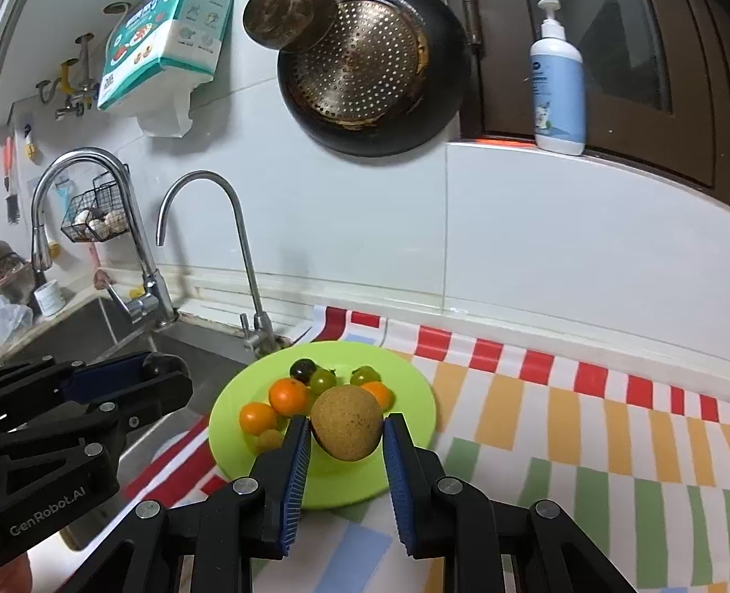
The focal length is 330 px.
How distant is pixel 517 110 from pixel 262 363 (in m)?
0.433

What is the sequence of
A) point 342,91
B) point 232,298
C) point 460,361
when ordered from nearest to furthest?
point 342,91 < point 460,361 < point 232,298

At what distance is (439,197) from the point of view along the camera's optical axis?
1.165 ft

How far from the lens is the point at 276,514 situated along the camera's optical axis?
6.5 cm

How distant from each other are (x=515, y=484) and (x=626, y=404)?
0.630 feet

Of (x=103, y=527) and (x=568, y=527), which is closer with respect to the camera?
(x=568, y=527)

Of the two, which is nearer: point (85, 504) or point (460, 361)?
point (85, 504)

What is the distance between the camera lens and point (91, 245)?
31.22 inches

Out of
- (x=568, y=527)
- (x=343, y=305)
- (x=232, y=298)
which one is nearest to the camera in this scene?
(x=568, y=527)

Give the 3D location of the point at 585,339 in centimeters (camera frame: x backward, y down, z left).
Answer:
(-33.1, 4.3, -26.5)

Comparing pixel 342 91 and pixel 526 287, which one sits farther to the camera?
pixel 526 287

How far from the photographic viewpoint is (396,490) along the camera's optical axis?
8.5 cm

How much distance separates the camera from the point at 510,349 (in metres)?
0.366

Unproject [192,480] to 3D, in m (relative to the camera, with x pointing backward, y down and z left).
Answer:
(-0.235, 0.163, 0.156)

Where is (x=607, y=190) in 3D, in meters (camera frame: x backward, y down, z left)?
(-0.265, -0.118, -0.252)

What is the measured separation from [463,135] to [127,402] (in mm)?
418

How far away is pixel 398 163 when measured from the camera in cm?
35.6

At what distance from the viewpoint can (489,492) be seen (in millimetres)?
221

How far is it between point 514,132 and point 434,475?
1.305 ft

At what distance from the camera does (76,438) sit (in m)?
0.071

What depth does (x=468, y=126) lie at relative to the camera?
1.177ft

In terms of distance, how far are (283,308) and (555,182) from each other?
1.360ft

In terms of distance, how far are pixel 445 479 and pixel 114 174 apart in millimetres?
612
